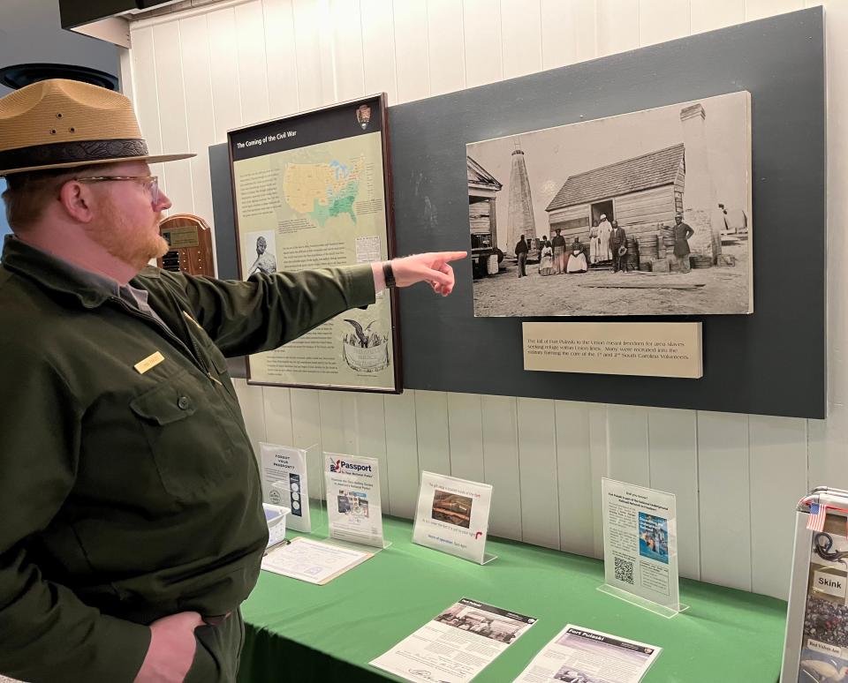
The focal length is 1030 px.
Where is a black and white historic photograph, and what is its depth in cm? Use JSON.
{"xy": [617, 213], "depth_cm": 234.2}
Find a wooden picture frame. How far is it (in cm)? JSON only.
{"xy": [320, 228], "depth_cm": 290.1}
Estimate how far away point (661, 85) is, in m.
2.289
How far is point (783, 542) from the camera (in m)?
2.363
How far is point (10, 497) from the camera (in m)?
1.688
